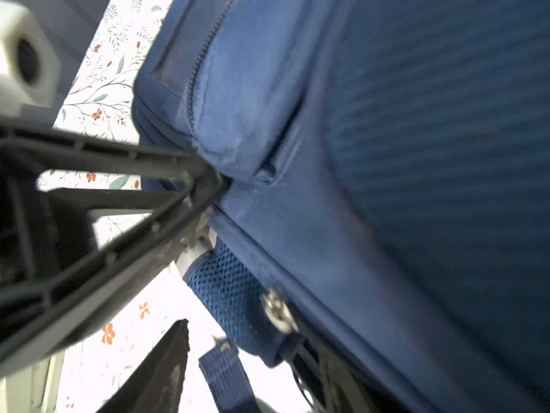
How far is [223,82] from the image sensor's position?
0.073 m

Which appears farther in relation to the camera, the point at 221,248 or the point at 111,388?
the point at 111,388

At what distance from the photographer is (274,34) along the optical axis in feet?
0.218

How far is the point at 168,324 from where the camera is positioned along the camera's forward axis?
187 mm

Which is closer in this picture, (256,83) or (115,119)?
(256,83)

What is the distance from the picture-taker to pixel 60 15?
30.3 cm

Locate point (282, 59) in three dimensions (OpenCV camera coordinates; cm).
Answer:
(0.2, -3.9, 6.6)

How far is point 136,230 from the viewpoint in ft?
0.233

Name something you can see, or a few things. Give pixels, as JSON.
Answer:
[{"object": "loose navy strap", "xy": [226, 375]}, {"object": "bag", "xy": [401, 179]}]

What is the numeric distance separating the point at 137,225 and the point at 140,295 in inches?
6.51

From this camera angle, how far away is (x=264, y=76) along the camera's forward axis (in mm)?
67

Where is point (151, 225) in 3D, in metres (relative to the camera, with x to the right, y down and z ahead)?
(-0.041, 0.006, 0.074)

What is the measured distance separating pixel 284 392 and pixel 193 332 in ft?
0.253

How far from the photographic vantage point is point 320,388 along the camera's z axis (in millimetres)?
96

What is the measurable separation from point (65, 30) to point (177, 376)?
46.9cm

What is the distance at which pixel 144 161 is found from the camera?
7.6cm

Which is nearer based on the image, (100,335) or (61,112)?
(100,335)

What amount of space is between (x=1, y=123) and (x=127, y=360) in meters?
0.203
